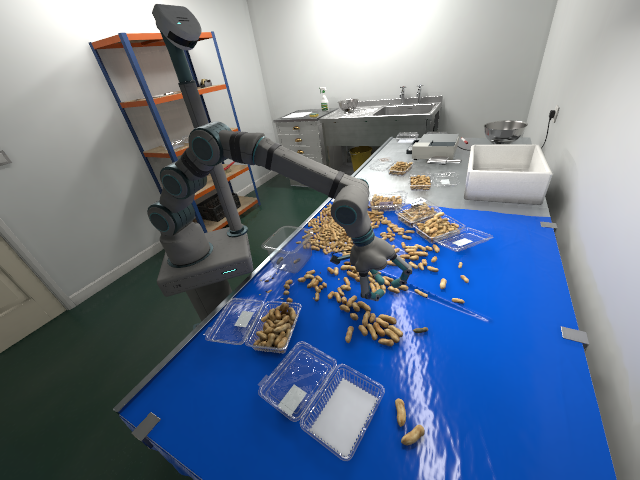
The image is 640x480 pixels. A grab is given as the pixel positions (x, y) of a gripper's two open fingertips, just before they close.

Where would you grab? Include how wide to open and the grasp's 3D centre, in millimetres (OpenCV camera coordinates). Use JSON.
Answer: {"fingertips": [[278, 400], [309, 405]], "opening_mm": 77, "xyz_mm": [-63, 388, 669]}

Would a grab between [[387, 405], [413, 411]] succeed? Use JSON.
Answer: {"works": true}

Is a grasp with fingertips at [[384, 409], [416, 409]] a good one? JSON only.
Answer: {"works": true}

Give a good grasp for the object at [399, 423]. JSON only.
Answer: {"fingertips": [[391, 413], [411, 414]]}

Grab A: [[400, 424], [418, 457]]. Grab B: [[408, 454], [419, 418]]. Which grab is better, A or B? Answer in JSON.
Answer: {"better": "B", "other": "blocked"}

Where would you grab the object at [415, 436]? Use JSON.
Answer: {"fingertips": [[408, 427], [420, 448]]}

